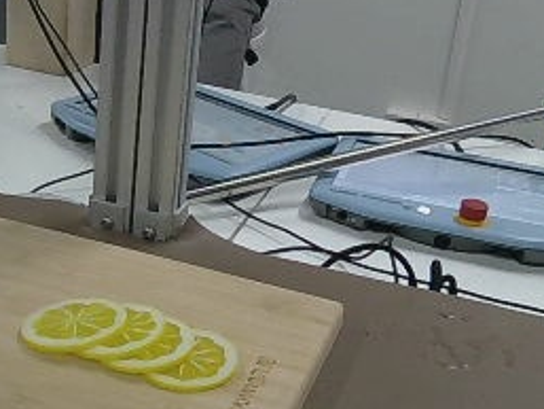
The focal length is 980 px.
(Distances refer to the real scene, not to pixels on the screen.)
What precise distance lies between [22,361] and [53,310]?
0.049m

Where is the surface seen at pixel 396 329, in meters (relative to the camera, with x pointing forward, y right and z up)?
(0.644, 0.082, -0.083)

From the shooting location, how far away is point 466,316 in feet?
2.198

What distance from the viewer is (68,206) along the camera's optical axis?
74.5cm

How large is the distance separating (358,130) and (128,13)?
0.660m

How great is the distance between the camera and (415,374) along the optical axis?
1.964 feet

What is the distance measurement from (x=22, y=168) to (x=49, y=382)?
1.948 ft

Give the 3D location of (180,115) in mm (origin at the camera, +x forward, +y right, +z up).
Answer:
(675, -62, 61)

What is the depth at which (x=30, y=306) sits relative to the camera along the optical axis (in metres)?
0.588

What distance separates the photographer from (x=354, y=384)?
1.908ft

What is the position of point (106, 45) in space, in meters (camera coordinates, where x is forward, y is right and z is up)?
(0.664, -0.111, 0.107)

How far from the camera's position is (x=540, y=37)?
8.164 ft

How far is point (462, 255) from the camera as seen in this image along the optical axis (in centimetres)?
99.6

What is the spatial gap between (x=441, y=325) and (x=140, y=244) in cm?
21.7

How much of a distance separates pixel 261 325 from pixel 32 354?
0.449ft

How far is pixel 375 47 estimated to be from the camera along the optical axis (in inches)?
102.66

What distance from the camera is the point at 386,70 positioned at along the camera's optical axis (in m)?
2.624

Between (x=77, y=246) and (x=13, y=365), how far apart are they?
0.477 feet
